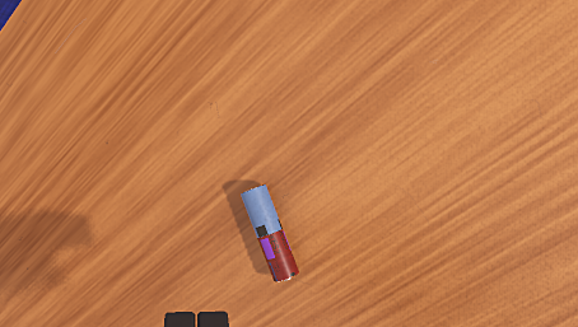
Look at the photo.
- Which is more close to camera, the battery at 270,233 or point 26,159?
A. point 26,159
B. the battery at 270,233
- B
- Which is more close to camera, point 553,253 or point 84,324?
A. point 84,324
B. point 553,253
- B
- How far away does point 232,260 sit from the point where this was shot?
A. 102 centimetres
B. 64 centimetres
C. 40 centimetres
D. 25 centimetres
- D
